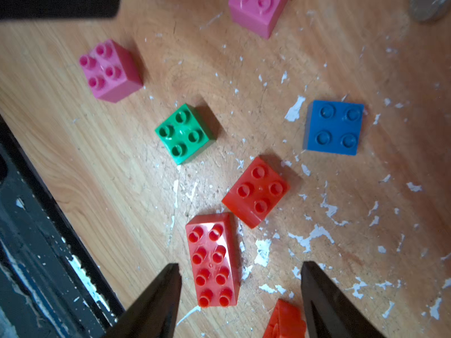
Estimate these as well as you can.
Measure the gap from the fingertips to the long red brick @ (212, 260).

The Euclidean distance from the gripper fingertips to the long red brick @ (212, 260) is 0.055 metres.

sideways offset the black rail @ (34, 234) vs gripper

I need to move sideways to line up with the black rail @ (34, 234), and the move is 0.215 metres to the left.

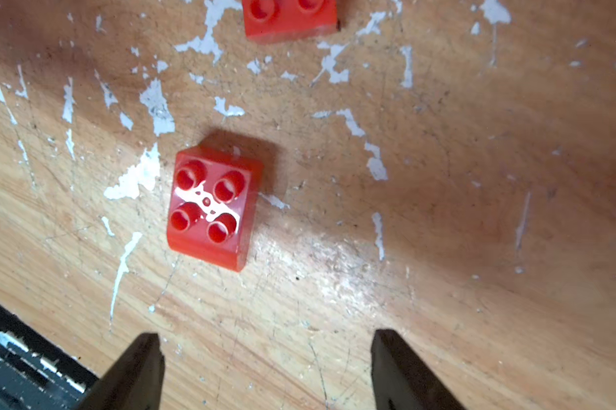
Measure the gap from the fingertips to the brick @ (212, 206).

The Euclidean distance from the gripper fingertips to the brick @ (212, 206) is 0.053 metres.

